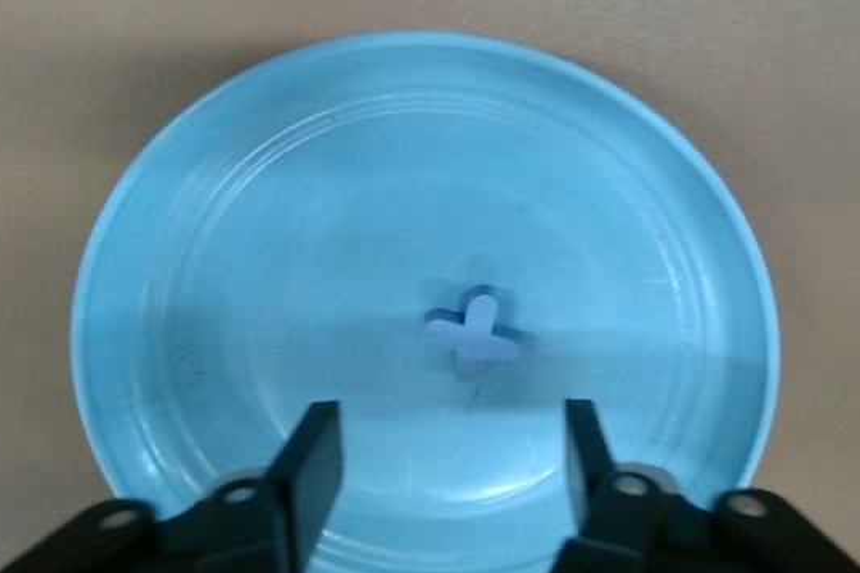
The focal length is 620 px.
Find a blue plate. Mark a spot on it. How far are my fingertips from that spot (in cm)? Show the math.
Where the fingertips would meet: pixel (451, 431), depth ~ 16.4 cm
Blue plate: pixel (287, 255), depth ~ 18.3 cm
Forward = object depth - fingertip depth = 18.3 - 16.4 = 1.9 cm
Right of the fingertips ~ -5.0 cm
Down from the fingertips ~ -4.5 cm
Distance = sqrt(forward**2 + right**2 + down**2) = sqrt(1.9**2 + (-5.0)**2 + (-4.5)**2) = 7.0 cm
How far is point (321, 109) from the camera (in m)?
0.167
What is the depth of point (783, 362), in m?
0.198
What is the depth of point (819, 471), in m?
0.208
